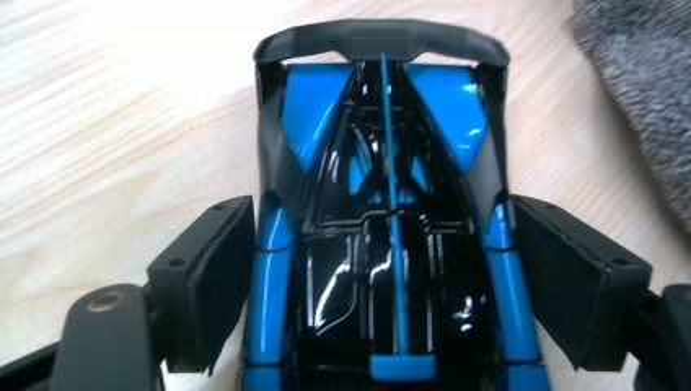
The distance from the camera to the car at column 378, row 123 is 3.4 inches.
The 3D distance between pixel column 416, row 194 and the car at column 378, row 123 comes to 0.8 inches.
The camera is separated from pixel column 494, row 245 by 3.1 inches.
